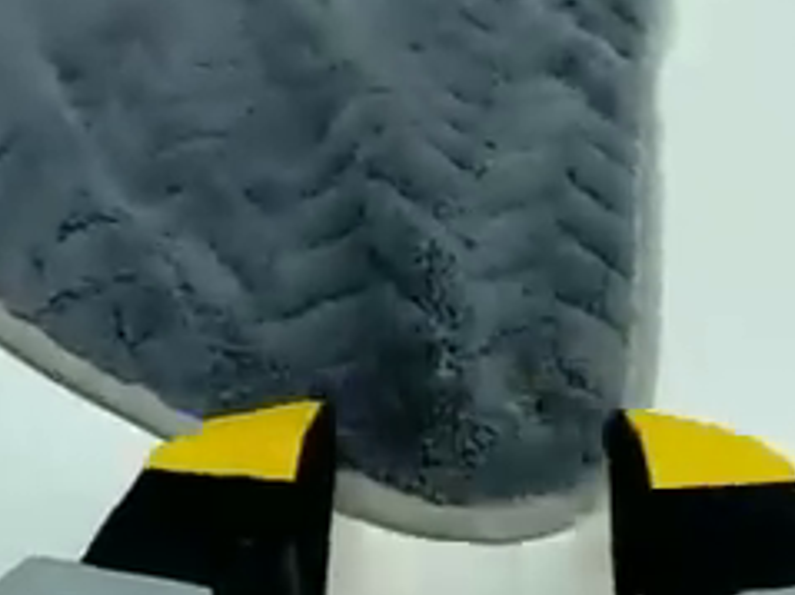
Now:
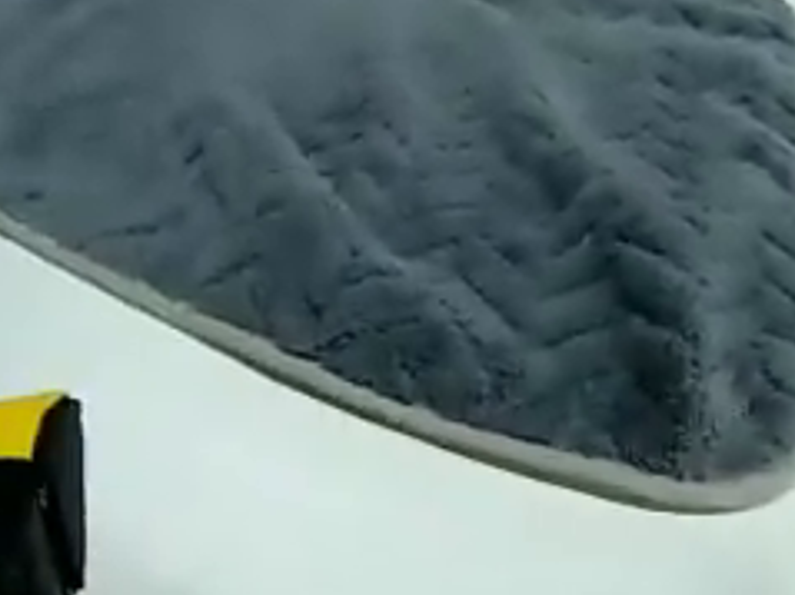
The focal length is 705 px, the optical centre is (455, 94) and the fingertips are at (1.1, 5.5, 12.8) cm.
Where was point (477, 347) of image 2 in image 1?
[202, 316]
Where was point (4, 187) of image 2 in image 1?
out of view
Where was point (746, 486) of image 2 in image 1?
[532, 511]
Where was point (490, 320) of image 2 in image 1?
[222, 283]
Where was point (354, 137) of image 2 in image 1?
[116, 59]
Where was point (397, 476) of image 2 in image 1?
[106, 475]
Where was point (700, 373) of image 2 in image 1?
[459, 362]
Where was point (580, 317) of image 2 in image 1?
[324, 281]
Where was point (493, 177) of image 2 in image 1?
[255, 101]
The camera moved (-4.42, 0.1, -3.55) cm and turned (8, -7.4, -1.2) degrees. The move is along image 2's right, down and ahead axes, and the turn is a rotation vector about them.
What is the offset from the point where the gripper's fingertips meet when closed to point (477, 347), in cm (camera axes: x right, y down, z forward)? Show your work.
Same point in image 1: (202, 316)
Lens distortion: too large to triangulate
Estimated depth ≈ 17.4 cm
Right of the camera ≈ 0.6 cm
Down from the camera ≈ 6.5 cm
From the fingertips = (right, down, depth) − fingertips = (0.6, 6.5, 17.4) − (1.1, 5.5, 12.8) = (-0.5, 1.0, 4.6) cm
Between the fingers? no
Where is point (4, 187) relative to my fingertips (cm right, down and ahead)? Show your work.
Same point in image 1: out of view, so can't triangulate
Estimated depth ≈ 22.6 cm
Right of the camera ≈ -17.1 cm
Down from the camera ≈ 3.5 cm
From the fingertips = (right, down, depth) − fingertips = (-17.1, 3.5, 22.6) − (1.1, 5.5, 12.8) = (-18.2, -2.0, 9.8) cm
Between the fingers? no
